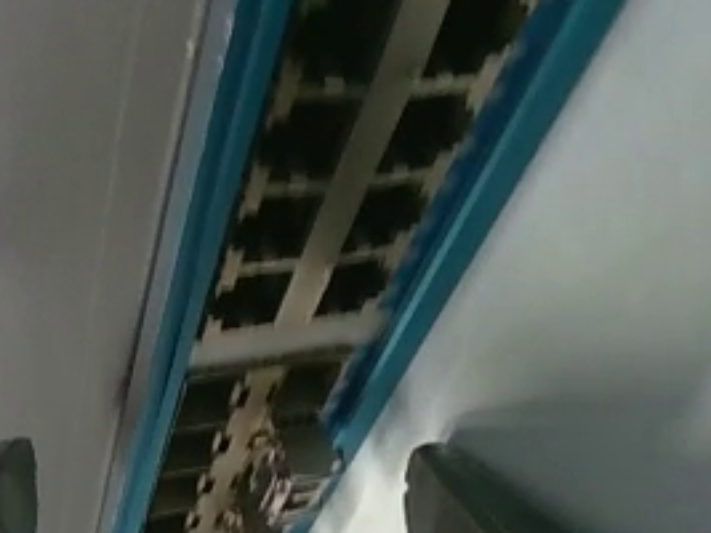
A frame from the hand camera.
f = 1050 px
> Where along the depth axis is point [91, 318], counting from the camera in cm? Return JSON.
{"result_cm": 15.8}
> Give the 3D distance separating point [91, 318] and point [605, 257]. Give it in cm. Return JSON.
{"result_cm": 8.0}
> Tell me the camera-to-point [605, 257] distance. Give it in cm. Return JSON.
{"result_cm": 11.7}
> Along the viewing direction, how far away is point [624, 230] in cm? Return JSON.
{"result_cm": 11.4}
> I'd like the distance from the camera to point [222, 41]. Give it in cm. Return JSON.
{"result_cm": 9.4}
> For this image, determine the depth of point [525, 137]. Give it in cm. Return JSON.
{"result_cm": 12.0}
